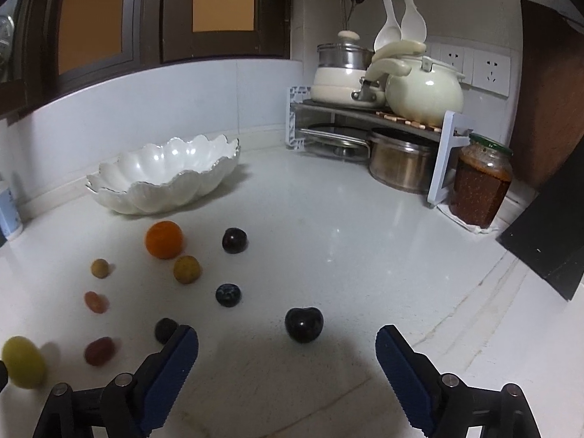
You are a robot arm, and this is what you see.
Q1. Width of the dark plum at pixel [304, 324] greater than 0.04 m? Write 1 for yes and 0 for no.
A1. 0

Q2. The dark plum at pixel [304, 324] — depth?
A2. Approximately 0.180 m.

